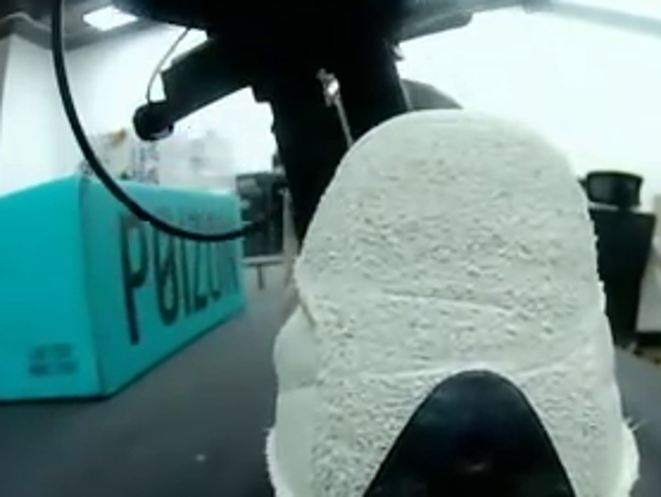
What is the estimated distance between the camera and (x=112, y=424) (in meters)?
0.278

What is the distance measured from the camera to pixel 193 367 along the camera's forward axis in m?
0.405

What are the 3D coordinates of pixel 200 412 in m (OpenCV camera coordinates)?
(-0.082, 0.094, 0.289)

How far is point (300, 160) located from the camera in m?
0.176

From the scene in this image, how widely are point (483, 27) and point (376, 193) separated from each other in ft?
11.343

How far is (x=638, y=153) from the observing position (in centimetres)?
294.9

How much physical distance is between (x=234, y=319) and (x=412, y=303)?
0.555 meters

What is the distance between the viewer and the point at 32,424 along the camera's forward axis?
28.7 centimetres

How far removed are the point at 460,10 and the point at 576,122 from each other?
10.915 ft

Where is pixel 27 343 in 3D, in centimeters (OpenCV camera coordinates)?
(-23.7, 5.4, 33.2)

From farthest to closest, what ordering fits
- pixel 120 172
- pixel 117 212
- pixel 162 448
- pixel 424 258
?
pixel 120 172
pixel 117 212
pixel 162 448
pixel 424 258

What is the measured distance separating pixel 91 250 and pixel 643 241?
2078mm

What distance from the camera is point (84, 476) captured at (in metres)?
0.208

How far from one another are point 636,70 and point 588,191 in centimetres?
178.4

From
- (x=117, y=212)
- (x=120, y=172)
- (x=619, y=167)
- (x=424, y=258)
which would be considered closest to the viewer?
(x=424, y=258)

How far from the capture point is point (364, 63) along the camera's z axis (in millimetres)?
161

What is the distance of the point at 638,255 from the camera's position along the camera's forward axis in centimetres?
184.1

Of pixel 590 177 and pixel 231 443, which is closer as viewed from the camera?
pixel 231 443

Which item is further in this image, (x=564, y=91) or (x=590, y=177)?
(x=564, y=91)

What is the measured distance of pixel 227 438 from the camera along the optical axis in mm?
246

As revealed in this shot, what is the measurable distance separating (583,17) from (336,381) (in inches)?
147.03

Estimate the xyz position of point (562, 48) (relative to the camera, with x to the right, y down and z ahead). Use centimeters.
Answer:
(145.1, -144.8, 299.5)

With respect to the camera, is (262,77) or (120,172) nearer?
(262,77)
